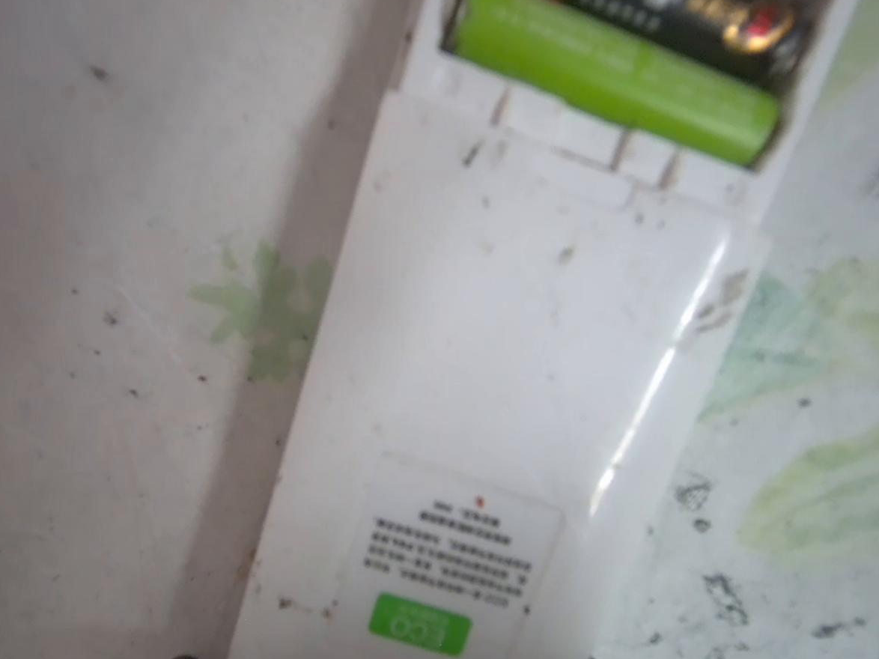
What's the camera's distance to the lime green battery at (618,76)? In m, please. 0.064
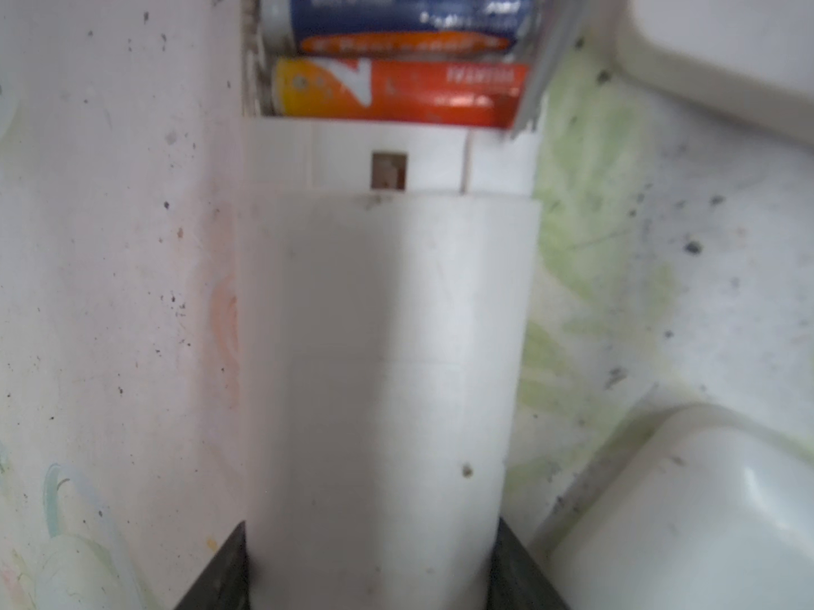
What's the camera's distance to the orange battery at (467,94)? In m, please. 0.059
